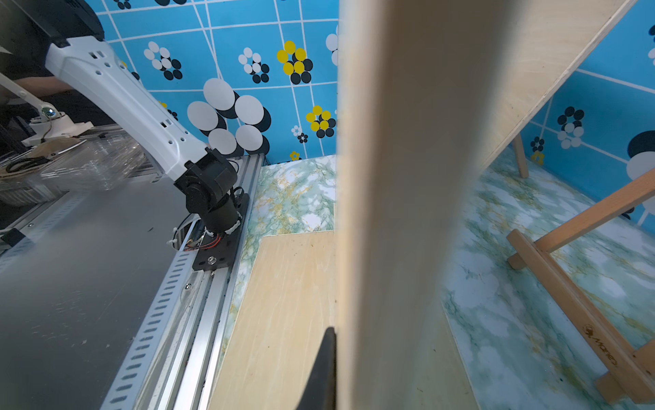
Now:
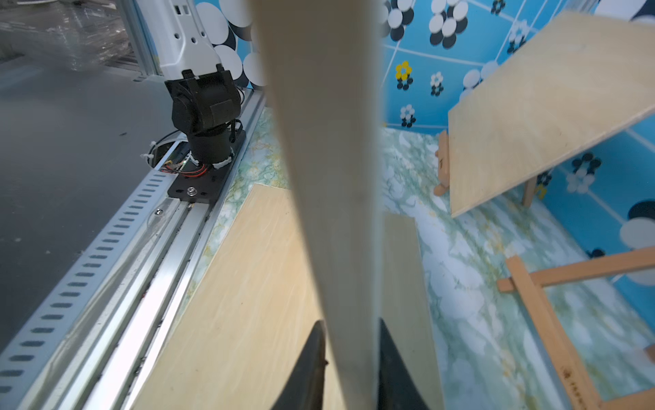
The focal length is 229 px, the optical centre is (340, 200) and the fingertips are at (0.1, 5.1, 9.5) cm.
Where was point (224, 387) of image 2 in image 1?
out of view
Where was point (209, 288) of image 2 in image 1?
[239, 340]
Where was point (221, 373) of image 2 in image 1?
out of view
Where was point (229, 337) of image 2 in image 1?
[262, 378]
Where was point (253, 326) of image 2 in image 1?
[282, 363]
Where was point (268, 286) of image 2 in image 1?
[290, 323]
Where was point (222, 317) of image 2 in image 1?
[254, 363]
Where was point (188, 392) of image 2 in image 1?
out of view
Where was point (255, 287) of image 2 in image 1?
[278, 327]
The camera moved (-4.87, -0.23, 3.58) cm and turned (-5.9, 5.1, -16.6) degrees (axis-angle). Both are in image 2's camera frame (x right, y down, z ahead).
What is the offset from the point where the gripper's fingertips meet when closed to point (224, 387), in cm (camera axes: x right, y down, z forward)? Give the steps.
In image 1: out of view, so can't triangulate
Estimated depth ~ 21.7 cm
Right of the camera ~ -11.1 cm
Down from the camera ~ 16.6 cm
Offset = (right, down, depth) - fingertips = (-11.1, 16.6, 21.7) - (0.1, 5.1, 9.5) = (-11.2, 11.5, 12.2) cm
Is that point where the fingertips would close? no
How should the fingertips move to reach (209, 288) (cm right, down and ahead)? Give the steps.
In image 1: (239, 340)
Lens distortion: small, but non-square pixels can throw off triangulation
Estimated depth ~ 27.1 cm
Right of the camera ~ -15.6 cm
Down from the camera ~ 9.7 cm
Offset = (right, down, depth) - fingertips = (-15.6, 9.7, 27.1) - (0.1, 5.1, 9.5) = (-15.7, 4.6, 17.6) cm
Is that point where the fingertips would close? no
